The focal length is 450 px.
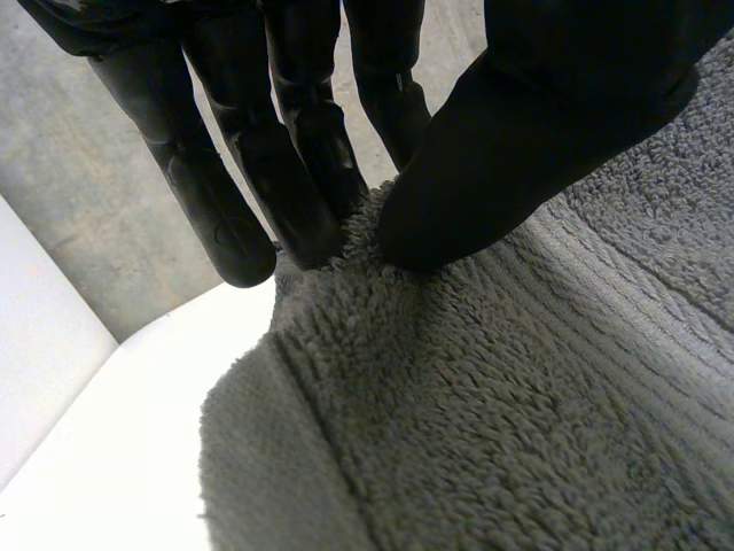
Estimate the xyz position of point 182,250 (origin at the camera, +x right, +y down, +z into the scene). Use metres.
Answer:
(-0.233, -0.036, 0.565)

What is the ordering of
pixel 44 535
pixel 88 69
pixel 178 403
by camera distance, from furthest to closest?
pixel 88 69, pixel 178 403, pixel 44 535

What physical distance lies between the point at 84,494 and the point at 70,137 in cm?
41.5

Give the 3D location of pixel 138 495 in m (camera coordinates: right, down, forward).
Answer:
(-0.122, 0.114, 0.236)

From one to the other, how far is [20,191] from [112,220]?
101 millimetres

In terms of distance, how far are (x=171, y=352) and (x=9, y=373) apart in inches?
5.16

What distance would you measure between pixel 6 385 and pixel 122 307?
19.7cm

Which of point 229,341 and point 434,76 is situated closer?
point 229,341

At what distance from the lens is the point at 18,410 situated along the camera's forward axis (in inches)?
14.86

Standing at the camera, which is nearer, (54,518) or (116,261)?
(54,518)

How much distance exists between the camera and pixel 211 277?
580 millimetres

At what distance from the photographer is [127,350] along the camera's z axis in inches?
20.10

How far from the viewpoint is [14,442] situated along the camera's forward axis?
1.172 ft

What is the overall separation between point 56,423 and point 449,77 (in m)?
0.570

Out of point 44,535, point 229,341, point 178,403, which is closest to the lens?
point 44,535

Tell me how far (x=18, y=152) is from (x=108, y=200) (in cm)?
10.2

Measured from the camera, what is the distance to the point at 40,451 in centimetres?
36.0

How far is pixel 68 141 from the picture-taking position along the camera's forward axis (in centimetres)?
50.9

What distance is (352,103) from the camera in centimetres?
55.5

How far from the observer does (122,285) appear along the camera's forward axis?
1.845 ft

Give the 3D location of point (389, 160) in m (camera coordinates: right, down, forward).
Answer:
(0.027, -0.154, 0.582)

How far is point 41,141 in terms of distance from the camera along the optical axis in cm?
50.4

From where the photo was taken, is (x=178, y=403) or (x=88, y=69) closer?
(x=178, y=403)
